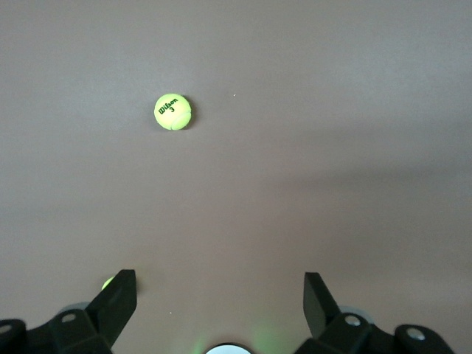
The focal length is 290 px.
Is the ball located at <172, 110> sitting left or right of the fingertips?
That's left.
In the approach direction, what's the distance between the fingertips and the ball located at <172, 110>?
37.0 cm ahead.
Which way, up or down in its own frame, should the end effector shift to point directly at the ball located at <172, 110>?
You'd move up.
